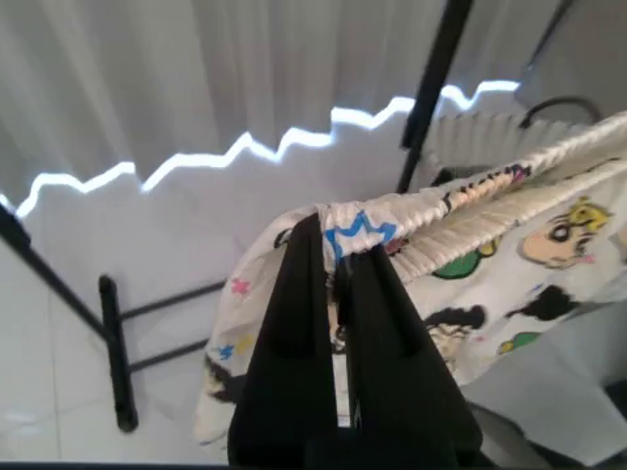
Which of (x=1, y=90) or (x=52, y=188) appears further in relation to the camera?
(x=52, y=188)

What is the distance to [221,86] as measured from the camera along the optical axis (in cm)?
111.8

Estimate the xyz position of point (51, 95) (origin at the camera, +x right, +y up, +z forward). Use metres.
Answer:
(-0.623, 0.331, 0.978)

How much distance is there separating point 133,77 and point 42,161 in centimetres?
38.2

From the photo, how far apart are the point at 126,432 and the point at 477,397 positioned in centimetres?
80.8

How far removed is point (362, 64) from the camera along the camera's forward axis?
48.32 inches

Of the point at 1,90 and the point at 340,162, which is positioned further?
the point at 340,162

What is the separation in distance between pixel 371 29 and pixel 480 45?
46.0 cm

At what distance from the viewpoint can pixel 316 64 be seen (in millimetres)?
1161

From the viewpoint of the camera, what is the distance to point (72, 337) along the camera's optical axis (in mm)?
1018

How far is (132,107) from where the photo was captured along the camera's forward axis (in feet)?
3.551

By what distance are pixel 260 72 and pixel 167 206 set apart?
471 mm

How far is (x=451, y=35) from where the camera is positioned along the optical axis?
648mm

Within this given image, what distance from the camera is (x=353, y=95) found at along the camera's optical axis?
51.98 inches

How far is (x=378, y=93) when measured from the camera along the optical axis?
4.416 ft

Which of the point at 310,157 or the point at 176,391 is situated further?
the point at 310,157

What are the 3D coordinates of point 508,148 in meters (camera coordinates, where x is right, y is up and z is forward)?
(0.426, 0.190, 0.956)

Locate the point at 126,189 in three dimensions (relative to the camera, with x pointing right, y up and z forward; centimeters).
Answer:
(-56.6, 13.6, 126.1)

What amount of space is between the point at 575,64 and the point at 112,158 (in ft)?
5.007

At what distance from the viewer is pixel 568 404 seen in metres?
1.031

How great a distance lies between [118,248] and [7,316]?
312mm
